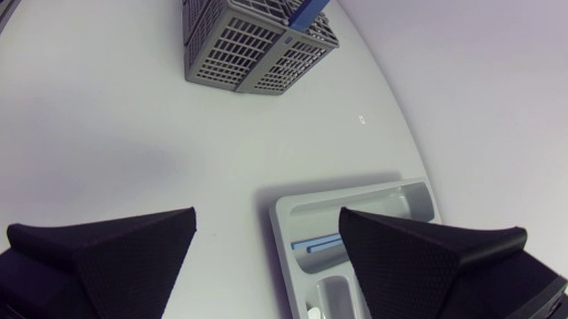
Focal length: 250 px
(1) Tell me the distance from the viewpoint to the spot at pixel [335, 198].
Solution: 28.1 cm
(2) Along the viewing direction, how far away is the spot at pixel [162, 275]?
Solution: 7.2 cm
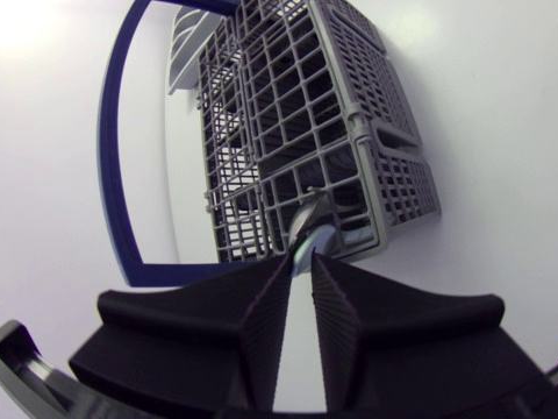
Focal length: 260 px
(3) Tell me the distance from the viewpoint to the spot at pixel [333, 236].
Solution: 11.7 cm
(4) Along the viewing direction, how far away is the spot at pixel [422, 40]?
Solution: 17.6 cm
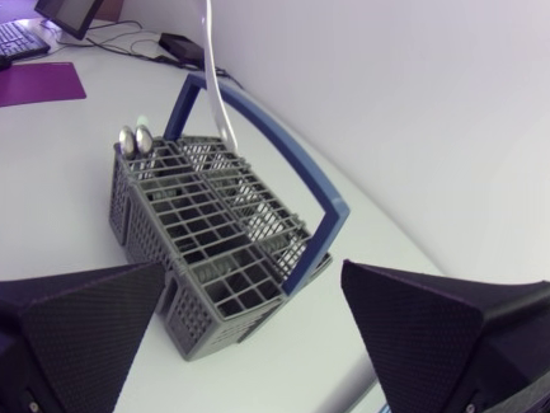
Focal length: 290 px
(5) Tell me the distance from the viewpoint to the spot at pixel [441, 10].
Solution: 49.2 cm
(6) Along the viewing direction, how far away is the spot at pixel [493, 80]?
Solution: 46.8 cm
